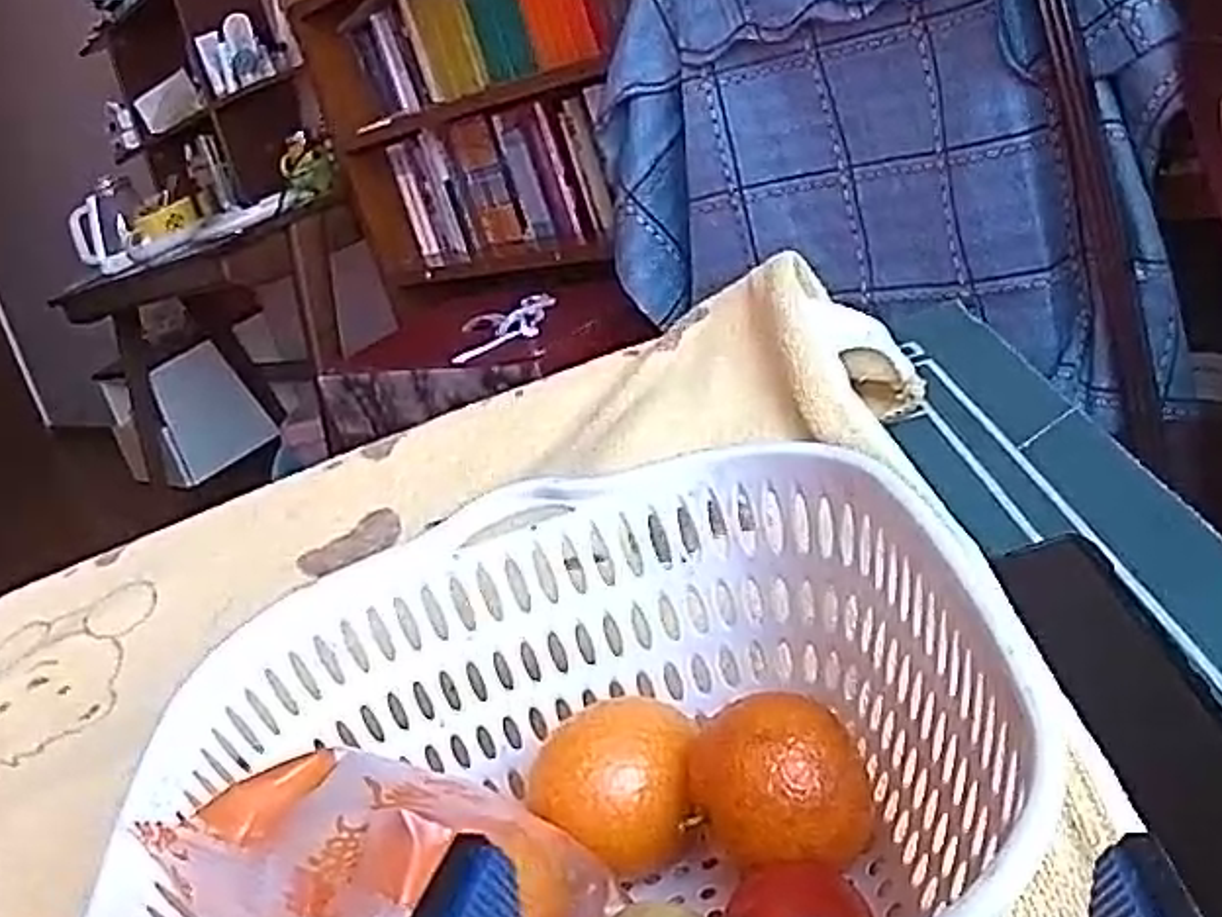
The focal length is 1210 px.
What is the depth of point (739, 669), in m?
0.282
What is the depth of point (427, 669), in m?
0.276
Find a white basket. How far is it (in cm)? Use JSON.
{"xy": [704, 577], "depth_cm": 27.8}
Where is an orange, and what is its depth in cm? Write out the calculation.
Location: (780, 780)
Edge pixels: (688, 778), (866, 778)
Size in pixels = 866 - 688 = 178 px
Physical size ≈ 3.5 cm
Distance from the camera = focal length × physical size / size in pixels = 1210 × 3.5 / 178 = 23.8 cm
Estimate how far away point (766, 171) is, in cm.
120.2
